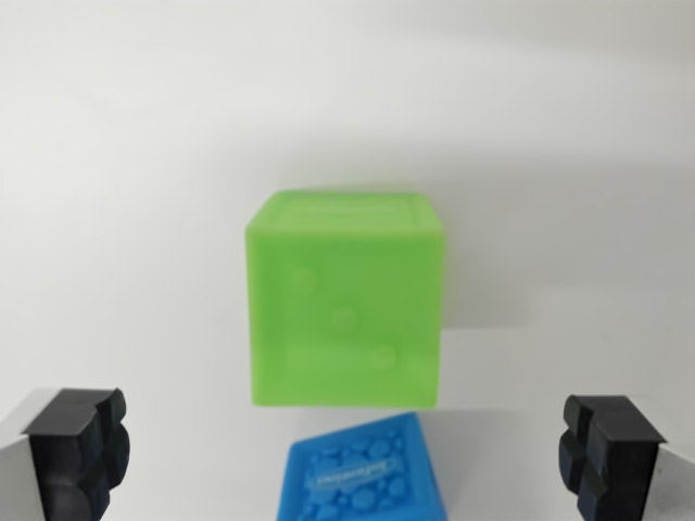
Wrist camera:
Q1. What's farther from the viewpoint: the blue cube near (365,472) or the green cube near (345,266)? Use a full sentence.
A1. For the blue cube near (365,472) versus the green cube near (345,266), the deeper object is the blue cube.

